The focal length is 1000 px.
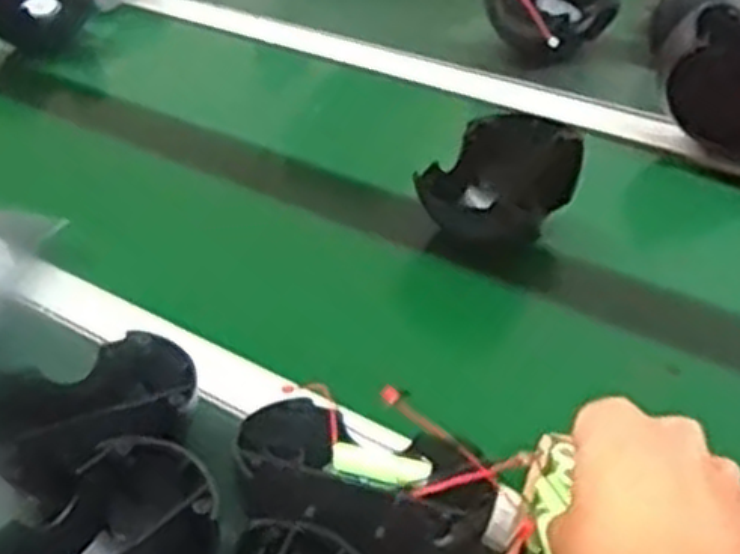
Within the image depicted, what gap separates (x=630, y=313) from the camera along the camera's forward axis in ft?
2.821

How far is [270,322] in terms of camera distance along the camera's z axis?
0.877 meters

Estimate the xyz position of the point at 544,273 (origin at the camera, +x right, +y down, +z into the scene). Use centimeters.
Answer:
(12.9, -0.7, 85.3)

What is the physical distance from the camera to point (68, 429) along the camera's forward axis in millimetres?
556

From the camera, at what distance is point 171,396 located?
57.6cm

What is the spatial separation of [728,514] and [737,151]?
55.0 centimetres

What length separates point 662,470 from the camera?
1.444 feet

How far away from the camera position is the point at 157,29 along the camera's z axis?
1199 mm

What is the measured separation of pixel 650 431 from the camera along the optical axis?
459 millimetres

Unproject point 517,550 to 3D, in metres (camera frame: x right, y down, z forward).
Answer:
(0.065, 0.131, 0.542)

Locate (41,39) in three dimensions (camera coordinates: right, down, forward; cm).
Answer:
(-38.1, -27.5, 109.5)

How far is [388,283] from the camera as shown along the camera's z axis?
882mm

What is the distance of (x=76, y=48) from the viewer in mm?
1056

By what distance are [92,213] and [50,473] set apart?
40.1cm

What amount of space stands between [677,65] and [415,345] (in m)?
0.319
